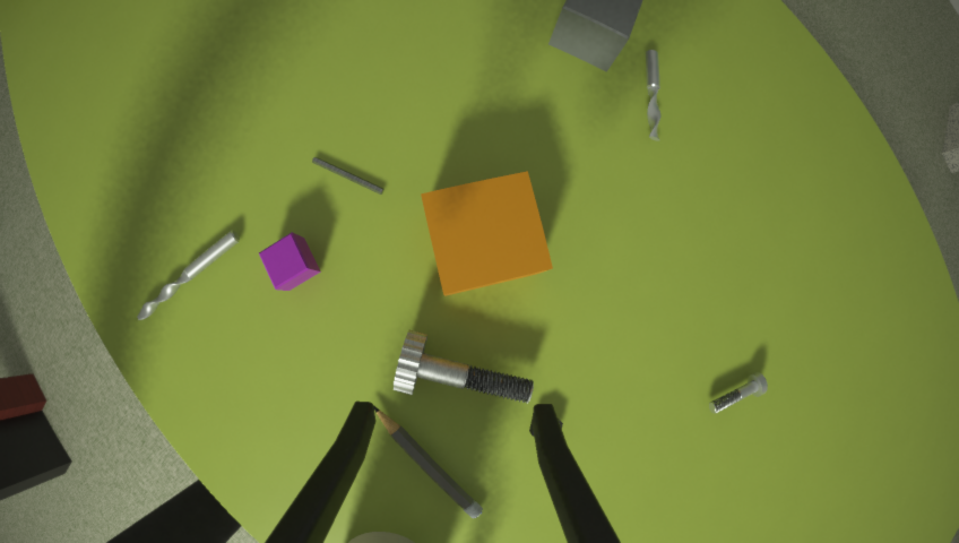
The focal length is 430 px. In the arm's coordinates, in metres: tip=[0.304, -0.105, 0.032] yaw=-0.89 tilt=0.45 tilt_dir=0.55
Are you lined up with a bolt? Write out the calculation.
Bolt: pixel (454, 373)
Where the gripper would land: (452, 377)
Error right in the image ≈ 0.001 m
Error up in the image ≈ 0.002 m
Image right, in the arm's axes = (cos(yaw), sin(yaw)) = (cos(-0.89), sin(-0.89)) = (0.629, -0.777)
Image up, in the arm's axes = (-sin(yaw), cos(yaw)) = (0.777, 0.629)
Move = error right · image right + error up · image up = 0.001 · (0.629, -0.777) + 0.002 · (0.777, 0.629) = (0.002, 0.000) m
Target = tip + move = (0.304, -0.105) + (0.002, 0.000) = (0.306, -0.105) m
Length of the move = √(0.002² + 0.000²) = 0.002 m
Lined up (within 0.02 m)? 0.002 < 0.02, so yes
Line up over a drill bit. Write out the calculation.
Drill bit: pixel (191, 272)
Where the gripper would land: (452, 377)
Error right in the image ≈ -0.189 m
Error up in the image ≈ 0.063 m
Image right, in the arm's axes = (cos(yaw), sin(yaw)) = (cos(-0.89), sin(-0.89)) = (0.629, -0.777)
Image up, in the arm's axes = (-sin(yaw), cos(yaw)) = (0.777, 0.629)
Move = error right · image right + error up · image up = -0.189 · (0.629, -0.777) + 0.063 · (0.777, 0.629) = (-0.070, 0.186) m
Target = tip + move = (0.304, -0.105) + (-0.070, 0.186) = (0.234, 0.081) m
Length of the move = √((-0.070)² + 0.186²) = 0.199 m
Lined up before the move (within 0.02 m)? 0.199 ≥ 0.02, so no
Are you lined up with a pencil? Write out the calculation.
Pencil: pixel (430, 466)
Where the gripper would land: (452, 377)
Error right in the image ≈ -0.015 m
Error up in the image ≈ -0.064 m
Image right, in the arm's axes = (cos(yaw), sin(yaw)) = (cos(-0.89), sin(-0.89)) = (0.629, -0.777)
Image up, in the arm's axes = (-sin(yaw), cos(yaw)) = (0.777, 0.629)
Move = error right · image right + error up · image up = -0.015 · (0.629, -0.777) + (-0.064) · (0.777, 0.629) = (-0.059, -0.029) m
Target = tip + move = (0.304, -0.105) + (-0.059, -0.029) = (0.245, -0.134) m
Length of the move = √((-0.059)² + (-0.029)²) = 0.066 m
Lined up (within 0.02 m)? 0.066 ≥ 0.02, so no
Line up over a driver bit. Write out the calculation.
Driver bit: pixel (348, 175)
Where the gripper would land: (452, 377)
Error right in the image ≈ -0.071 m
Error up in the image ≈ 0.128 m
Image right, in the arm's axes = (cos(yaw), sin(yaw)) = (cos(-0.89), sin(-0.89)) = (0.629, -0.777)
Image up, in the arm's axes = (-sin(yaw), cos(yaw)) = (0.777, 0.629)
Move = error right · image right + error up · image up = -0.071 · (0.629, -0.777) + 0.128 · (0.777, 0.629) = (0.055, 0.136) m
Target = tip + move = (0.304, -0.105) + (0.055, 0.136) = (0.359, 0.031) m
Length of the move = √(0.055² + 0.136²) = 0.147 m
Lined up before the move (within 0.02 m)? 0.147 ≥ 0.02, so no
